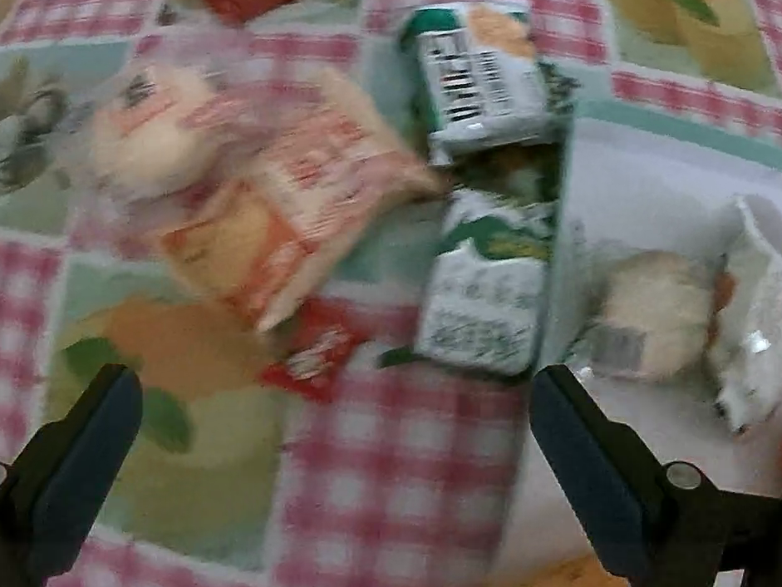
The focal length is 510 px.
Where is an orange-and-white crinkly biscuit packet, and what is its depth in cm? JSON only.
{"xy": [272, 234], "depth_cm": 17.3}
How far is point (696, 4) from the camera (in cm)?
22.1
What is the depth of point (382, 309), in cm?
19.5
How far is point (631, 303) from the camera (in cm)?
16.0
